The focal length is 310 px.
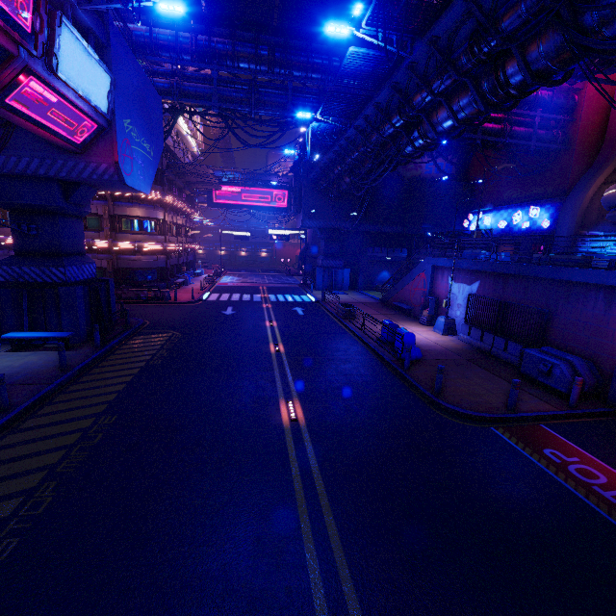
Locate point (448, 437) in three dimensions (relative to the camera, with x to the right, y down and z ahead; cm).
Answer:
(402, 372, 884)

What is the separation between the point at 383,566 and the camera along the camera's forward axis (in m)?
5.15

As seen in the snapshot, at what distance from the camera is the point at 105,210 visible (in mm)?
26938

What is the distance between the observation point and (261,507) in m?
6.19

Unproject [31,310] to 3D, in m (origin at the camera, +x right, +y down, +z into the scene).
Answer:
(-12.54, 0.11, 13.96)

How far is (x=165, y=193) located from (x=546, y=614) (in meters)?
33.9

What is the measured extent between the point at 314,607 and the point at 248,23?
1084 inches

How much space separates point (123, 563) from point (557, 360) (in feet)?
46.1

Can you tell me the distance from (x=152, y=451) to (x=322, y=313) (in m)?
18.1

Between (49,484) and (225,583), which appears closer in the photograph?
(225,583)

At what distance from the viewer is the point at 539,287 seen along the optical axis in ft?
45.6

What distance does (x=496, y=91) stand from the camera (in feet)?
34.8

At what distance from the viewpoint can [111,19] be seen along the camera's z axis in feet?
40.0

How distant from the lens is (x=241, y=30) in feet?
65.6

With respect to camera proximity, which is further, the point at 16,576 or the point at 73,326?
the point at 73,326

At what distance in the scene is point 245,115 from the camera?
75.0 feet

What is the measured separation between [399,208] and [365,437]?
1312 inches

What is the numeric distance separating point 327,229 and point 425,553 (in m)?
33.1

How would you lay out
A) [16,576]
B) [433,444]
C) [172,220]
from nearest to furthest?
1. [16,576]
2. [433,444]
3. [172,220]

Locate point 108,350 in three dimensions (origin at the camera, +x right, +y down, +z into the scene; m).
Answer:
(-9.25, 1.98, 14.26)

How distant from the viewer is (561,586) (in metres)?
4.96

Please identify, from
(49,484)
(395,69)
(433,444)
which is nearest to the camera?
(49,484)

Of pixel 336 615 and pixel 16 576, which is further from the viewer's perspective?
pixel 16 576
